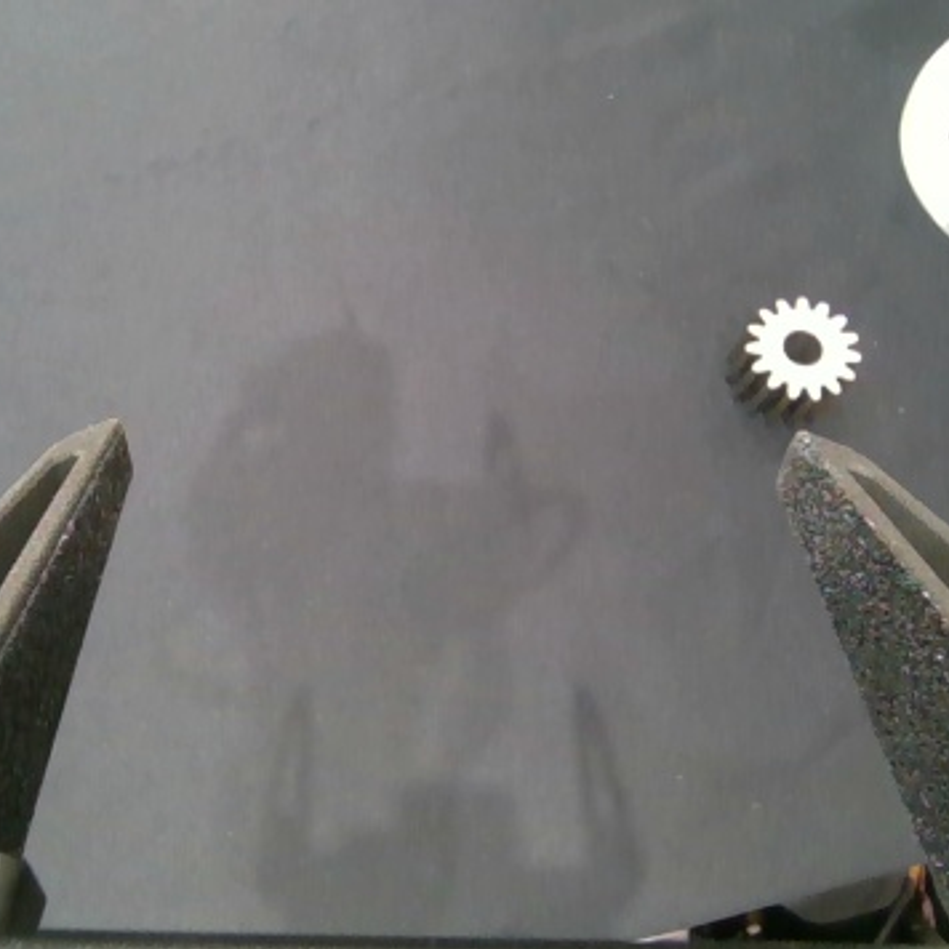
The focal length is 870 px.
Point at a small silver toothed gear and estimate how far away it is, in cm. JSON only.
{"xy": [795, 358], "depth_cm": 33.5}
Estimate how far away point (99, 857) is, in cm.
30.8
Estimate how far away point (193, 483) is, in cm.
34.7
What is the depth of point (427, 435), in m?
0.349
